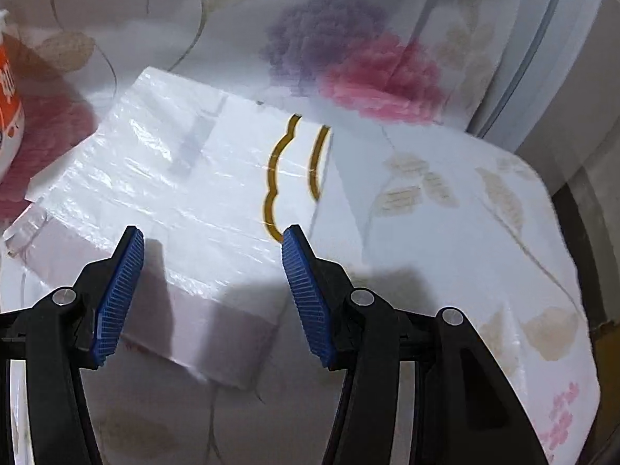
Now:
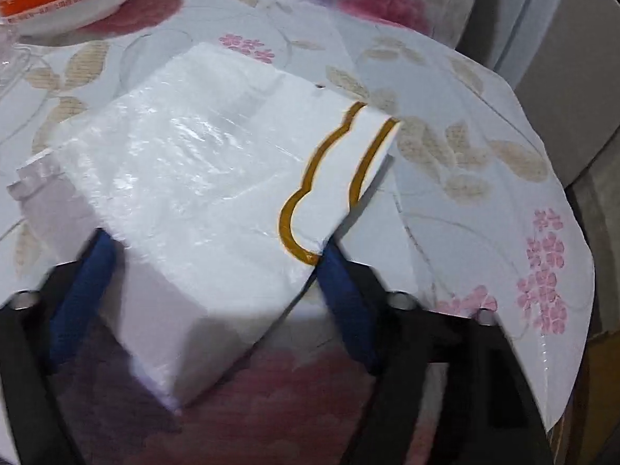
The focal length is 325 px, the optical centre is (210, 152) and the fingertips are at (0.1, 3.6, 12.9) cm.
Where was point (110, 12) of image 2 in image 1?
out of view
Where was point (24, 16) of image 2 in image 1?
out of view
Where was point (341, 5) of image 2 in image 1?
[328, 87]
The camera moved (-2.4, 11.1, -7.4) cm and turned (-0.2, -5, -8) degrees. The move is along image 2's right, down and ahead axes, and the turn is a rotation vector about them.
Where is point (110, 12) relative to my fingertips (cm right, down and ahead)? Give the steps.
Same point in image 1: out of view, so can't triangulate
Depth by eye ~ 22.2 cm
Right of the camera ~ -7.6 cm
Down from the camera ~ -10.6 cm
From the fingertips = (right, down, depth) - fingertips = (-7.6, -10.6, 22.2) - (0.1, 3.6, 12.9) = (-7.7, -14.2, 9.3) cm
Between the fingers? no
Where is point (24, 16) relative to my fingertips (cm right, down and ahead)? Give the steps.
Same point in image 1: out of view, so can't triangulate
Depth by eye ~ 18.4 cm
Right of the camera ~ -12.9 cm
Down from the camera ~ -9.5 cm
From the fingertips = (right, down, depth) - fingertips = (-12.9, -9.5, 18.4) - (0.1, 3.6, 12.9) = (-13.0, -13.1, 5.5) cm
Between the fingers? no
